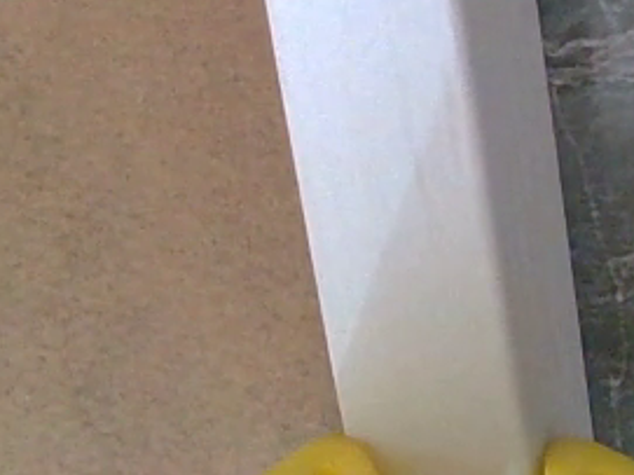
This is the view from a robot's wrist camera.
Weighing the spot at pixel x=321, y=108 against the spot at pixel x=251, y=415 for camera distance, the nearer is the spot at pixel x=321, y=108.
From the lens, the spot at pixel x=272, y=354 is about 126 mm away.
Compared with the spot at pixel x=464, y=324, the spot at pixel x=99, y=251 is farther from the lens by 51 mm.
